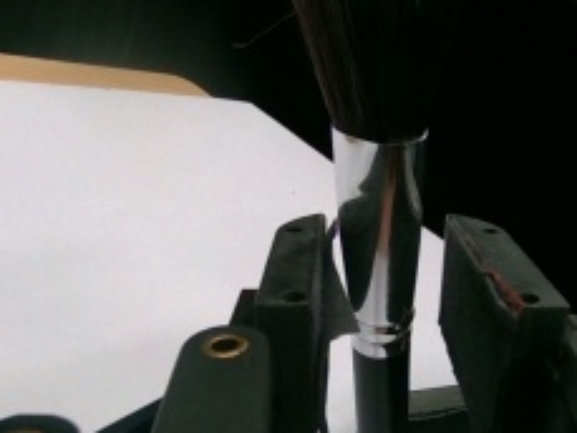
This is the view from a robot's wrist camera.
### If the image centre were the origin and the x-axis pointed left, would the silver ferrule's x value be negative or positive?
Negative.

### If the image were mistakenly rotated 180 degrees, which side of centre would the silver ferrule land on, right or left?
Left.

